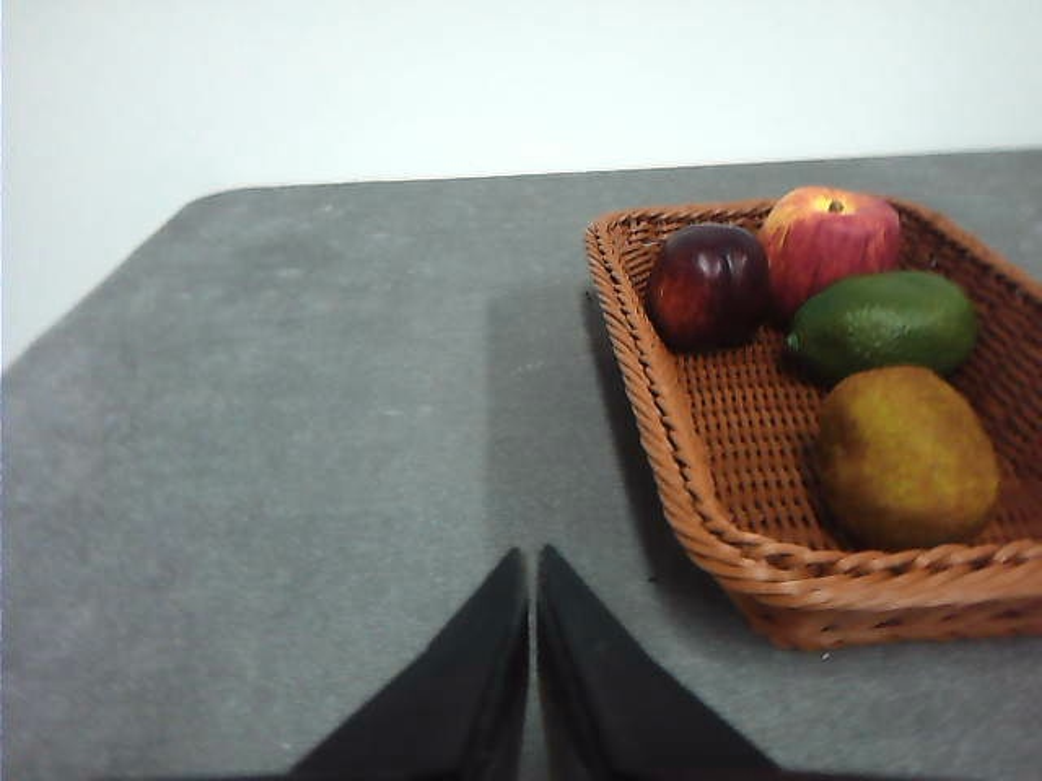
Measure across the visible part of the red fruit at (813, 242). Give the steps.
Physical span ≈ 6.6 cm
Edge pixels: (767, 263), (892, 208)
Span in pixels = √((892 - 767)² + (263 - 208)²) = 137 px
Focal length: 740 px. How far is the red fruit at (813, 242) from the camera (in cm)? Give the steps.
Depth = focal length × physical span / span in pixels = 740 × 6.6 / 137 = 35.6 cm
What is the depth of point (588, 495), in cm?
31.3
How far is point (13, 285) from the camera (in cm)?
72.1
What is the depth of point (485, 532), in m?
0.296
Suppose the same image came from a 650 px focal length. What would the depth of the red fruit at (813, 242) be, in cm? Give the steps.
Depth = focal length × physical span / span in pixels = 650 × 6.6 / 137 = 31.3 cm
